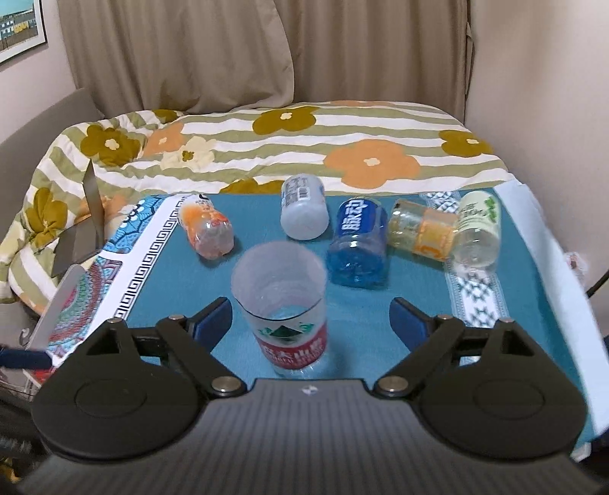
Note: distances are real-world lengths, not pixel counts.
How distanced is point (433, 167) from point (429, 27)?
724mm

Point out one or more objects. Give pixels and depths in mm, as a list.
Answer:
- teal mat (254, 359): 237 mm
- flowered striped quilt (305, 152): 826 mm

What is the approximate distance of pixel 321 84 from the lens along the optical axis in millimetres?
1168

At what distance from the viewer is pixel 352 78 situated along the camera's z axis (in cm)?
113.3

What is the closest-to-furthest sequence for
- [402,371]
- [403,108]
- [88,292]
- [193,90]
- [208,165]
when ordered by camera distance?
1. [402,371]
2. [88,292]
3. [208,165]
4. [403,108]
5. [193,90]

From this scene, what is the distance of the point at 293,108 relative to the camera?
1040 mm

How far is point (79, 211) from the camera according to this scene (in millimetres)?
748

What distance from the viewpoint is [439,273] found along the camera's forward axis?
31.3 cm

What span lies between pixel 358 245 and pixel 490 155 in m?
0.740

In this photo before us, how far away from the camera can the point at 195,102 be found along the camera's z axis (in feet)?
4.464

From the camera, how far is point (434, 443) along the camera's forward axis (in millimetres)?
37

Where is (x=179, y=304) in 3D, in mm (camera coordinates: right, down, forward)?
(-141, 74, 284)

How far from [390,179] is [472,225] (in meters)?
0.418

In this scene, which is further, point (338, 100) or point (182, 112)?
point (182, 112)

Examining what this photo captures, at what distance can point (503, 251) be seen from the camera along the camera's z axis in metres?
0.323

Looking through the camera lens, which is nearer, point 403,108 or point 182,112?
point 403,108

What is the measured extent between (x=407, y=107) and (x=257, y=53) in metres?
0.691

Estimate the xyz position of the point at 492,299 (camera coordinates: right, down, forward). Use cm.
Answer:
(21.5, 7.3, 27.7)
